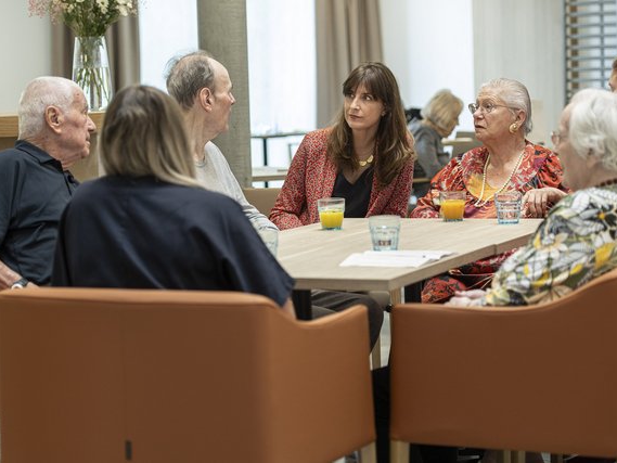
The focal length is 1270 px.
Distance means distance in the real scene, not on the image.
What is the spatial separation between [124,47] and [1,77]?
3.51 ft

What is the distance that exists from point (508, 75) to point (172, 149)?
9.95 m

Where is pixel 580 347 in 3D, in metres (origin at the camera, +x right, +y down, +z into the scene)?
(0.59, 0.25, 2.77)

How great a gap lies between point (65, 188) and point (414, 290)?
1152 mm

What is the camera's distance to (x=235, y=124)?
6.53m

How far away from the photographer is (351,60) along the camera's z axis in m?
12.3

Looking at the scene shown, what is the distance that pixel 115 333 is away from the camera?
8.43 feet

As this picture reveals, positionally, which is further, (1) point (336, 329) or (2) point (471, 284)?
(2) point (471, 284)

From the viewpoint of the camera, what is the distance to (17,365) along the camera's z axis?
2.71 meters

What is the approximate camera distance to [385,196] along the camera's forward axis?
4.71m

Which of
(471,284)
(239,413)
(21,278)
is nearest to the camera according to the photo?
(239,413)

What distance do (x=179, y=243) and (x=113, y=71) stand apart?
848 centimetres

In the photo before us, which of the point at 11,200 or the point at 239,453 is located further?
the point at 11,200

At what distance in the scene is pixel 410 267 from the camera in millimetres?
3081

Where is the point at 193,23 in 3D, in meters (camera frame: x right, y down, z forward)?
(-1.03, -1.87, 11.36)

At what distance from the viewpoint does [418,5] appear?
12718 millimetres

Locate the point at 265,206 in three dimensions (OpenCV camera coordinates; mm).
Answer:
(-177, -101, 5151)

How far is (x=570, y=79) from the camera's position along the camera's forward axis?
1216cm

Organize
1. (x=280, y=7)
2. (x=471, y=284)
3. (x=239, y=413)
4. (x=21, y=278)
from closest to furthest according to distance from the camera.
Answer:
(x=239, y=413)
(x=21, y=278)
(x=471, y=284)
(x=280, y=7)

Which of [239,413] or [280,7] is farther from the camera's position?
[280,7]

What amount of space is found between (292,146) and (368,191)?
745 centimetres

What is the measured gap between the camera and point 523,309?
2789mm

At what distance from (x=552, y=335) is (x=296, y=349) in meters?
0.59
